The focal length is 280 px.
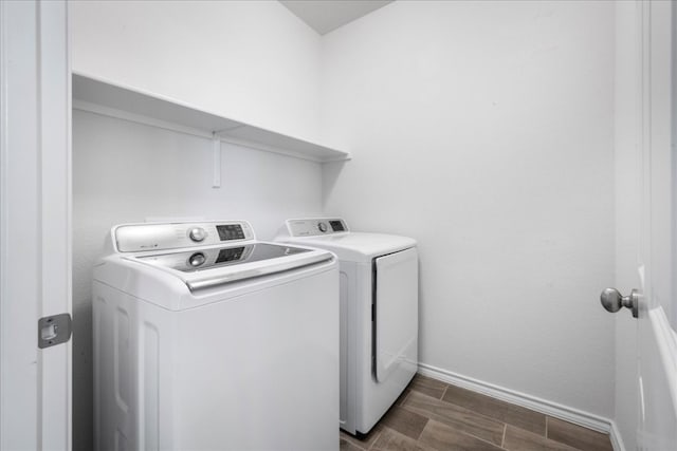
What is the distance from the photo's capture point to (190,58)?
62.1 inches

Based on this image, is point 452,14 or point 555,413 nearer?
point 555,413

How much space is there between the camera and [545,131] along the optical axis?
5.25ft

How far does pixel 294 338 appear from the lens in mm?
1021

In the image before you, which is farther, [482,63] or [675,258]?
[482,63]

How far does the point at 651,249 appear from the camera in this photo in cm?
49

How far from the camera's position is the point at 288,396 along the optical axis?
3.29ft

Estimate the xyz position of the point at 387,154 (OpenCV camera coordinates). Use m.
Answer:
(0.38, -0.54, 2.15)

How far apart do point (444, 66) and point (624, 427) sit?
7.12ft

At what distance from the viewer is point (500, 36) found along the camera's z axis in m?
1.72

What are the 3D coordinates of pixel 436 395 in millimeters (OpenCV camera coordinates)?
(621, 1081, 1791)

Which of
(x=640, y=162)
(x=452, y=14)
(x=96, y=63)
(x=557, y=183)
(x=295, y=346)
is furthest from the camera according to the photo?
(x=452, y=14)

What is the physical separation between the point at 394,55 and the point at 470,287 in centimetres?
177

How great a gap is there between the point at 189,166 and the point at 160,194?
23 cm

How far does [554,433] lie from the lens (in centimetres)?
147

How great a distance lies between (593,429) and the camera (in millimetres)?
1491

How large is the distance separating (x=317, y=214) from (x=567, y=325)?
1.85 metres

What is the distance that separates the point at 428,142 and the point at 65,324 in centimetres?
200

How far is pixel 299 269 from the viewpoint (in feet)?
3.48

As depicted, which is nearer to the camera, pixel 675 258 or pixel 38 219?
pixel 675 258

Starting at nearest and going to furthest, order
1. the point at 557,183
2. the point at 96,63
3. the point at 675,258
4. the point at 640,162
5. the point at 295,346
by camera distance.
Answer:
the point at 675,258
the point at 640,162
the point at 295,346
the point at 96,63
the point at 557,183

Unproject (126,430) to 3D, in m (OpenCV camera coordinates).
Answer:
(-0.68, 0.65, 0.90)

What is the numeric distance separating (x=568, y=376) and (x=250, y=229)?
194 cm
